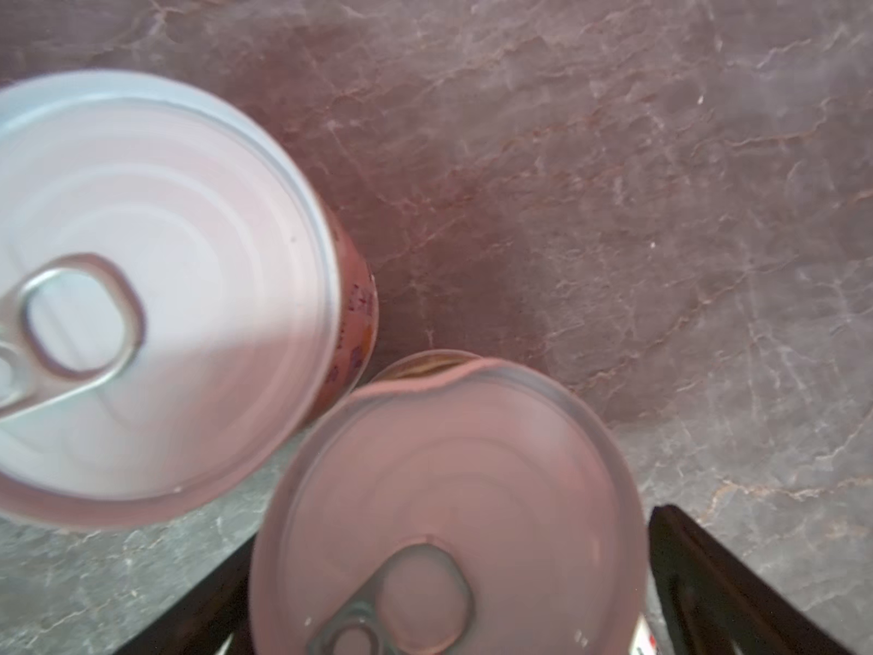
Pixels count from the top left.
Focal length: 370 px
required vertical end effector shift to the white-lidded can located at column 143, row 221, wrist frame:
up by 3 in
